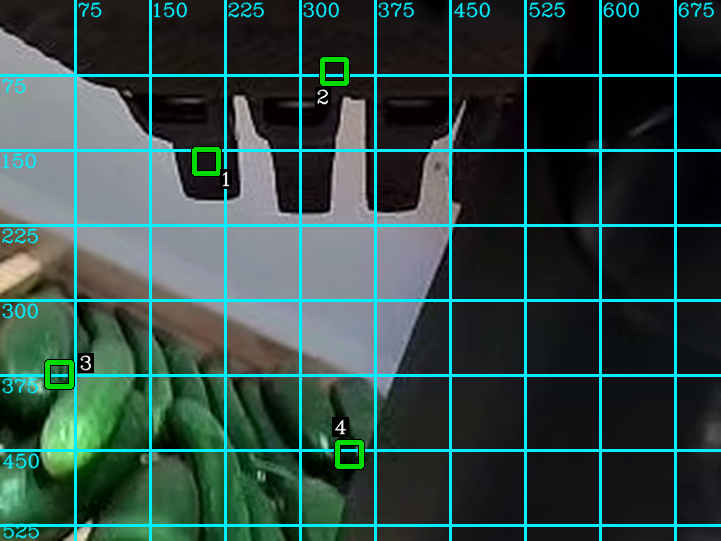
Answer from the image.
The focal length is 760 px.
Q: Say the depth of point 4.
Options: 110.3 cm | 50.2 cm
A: 50.2 cm
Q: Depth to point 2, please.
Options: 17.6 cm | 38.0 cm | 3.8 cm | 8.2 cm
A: 8.2 cm
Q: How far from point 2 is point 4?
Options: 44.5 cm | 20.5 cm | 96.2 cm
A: 44.5 cm
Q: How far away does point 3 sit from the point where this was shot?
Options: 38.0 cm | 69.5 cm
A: 38.0 cm
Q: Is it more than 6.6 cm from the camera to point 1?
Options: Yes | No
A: Yes
